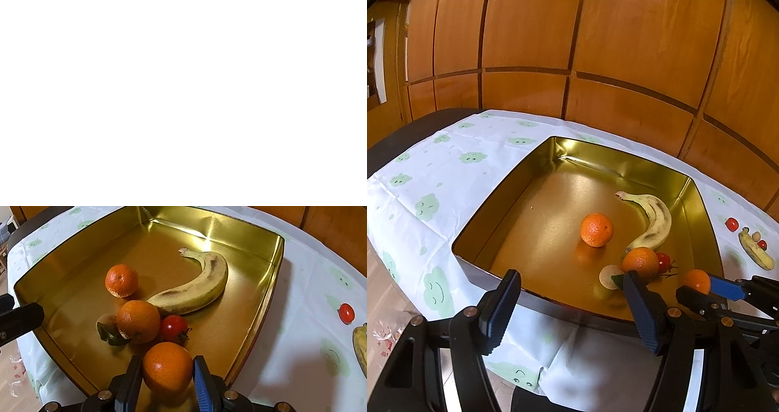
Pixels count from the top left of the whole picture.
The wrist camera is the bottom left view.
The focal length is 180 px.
Operator: Measure the width of the round orange tangerine @ (167, 367) from the image.
1) 2.1 cm 2) 3.4 cm
Robot: 2
Operator: Judging from the image, how far is the gold metal tray @ (276, 271) from the round orange tangerine @ (167, 367)?
1) 140.6 cm 2) 14.3 cm 3) 65.6 cm 4) 30.6 cm
Robot: 2
